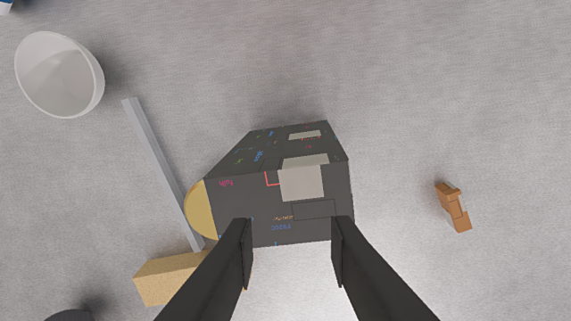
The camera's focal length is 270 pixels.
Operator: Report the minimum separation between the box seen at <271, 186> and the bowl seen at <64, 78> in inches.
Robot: 6.3
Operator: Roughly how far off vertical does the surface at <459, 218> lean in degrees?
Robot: 89
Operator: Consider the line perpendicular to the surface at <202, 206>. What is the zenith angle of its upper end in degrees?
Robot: 0
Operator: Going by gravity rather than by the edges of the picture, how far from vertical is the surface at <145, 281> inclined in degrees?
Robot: 89
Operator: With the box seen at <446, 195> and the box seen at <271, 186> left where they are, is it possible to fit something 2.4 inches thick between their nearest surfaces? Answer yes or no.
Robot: yes
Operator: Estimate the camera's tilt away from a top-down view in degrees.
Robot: 18
